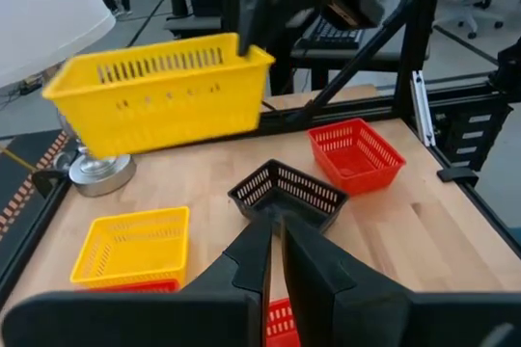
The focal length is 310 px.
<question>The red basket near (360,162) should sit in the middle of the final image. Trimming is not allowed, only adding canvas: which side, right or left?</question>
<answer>right</answer>
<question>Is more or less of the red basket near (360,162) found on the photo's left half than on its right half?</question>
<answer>less</answer>
